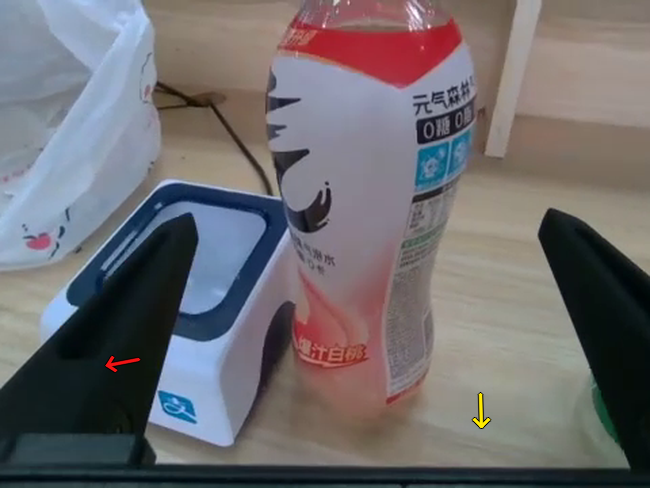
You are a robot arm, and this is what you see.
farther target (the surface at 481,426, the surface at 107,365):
surface at 481,426
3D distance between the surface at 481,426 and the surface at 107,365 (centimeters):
19.2
